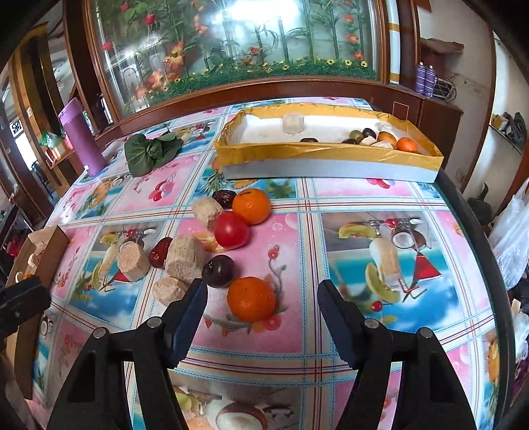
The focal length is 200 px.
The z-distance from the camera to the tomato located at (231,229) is 16.1 centimetres.
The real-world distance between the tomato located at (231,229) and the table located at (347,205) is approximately 11.8 centimetres.
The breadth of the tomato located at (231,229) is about 3.3 centimetres.
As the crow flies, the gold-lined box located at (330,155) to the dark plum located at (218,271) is 15.7 centimetres.
